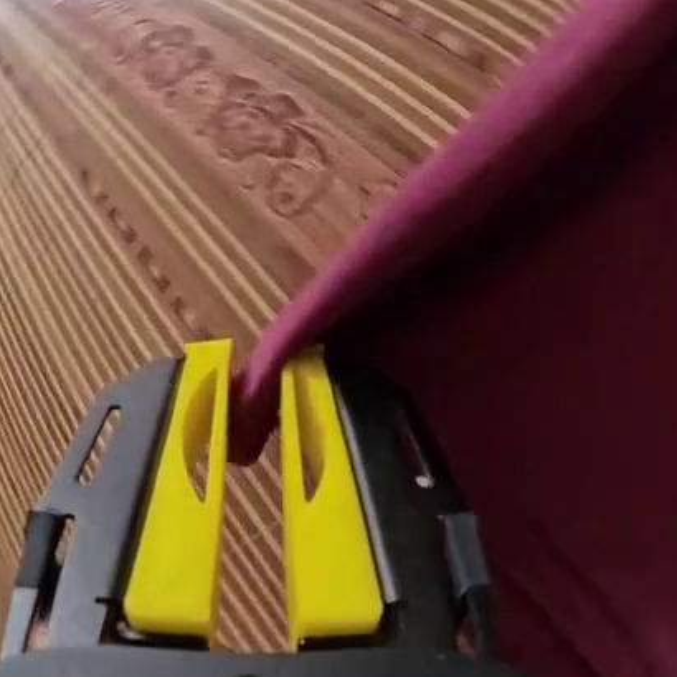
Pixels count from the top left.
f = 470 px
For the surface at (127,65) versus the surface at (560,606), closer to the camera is the surface at (560,606).
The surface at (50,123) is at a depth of 18.7 inches.
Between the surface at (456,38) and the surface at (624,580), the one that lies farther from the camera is the surface at (456,38).
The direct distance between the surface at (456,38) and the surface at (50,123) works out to 18.9 inches.
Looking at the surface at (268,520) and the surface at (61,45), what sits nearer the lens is the surface at (268,520).
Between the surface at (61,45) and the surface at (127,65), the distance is 6.4 inches.
